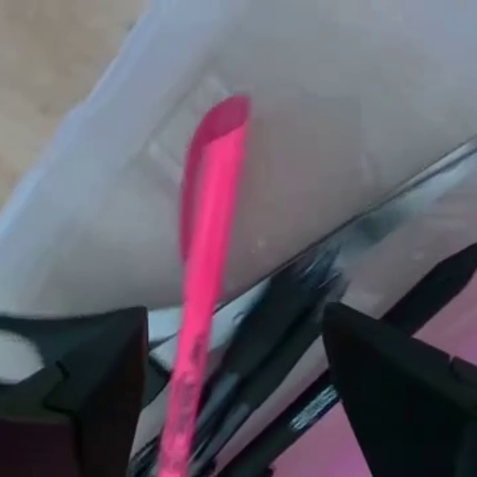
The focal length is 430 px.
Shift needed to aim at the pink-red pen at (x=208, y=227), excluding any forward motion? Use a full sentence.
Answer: Getting the TCP in line with the pink-red pen at (x=208, y=227) takes 0.6 cm left and 1.8 cm up.
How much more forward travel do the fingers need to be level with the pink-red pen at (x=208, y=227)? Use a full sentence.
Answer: Ignoring sideways offset, the pink-red pen at (x=208, y=227) is ahead of the fingertips along the gripper's axis by 2.1 cm.
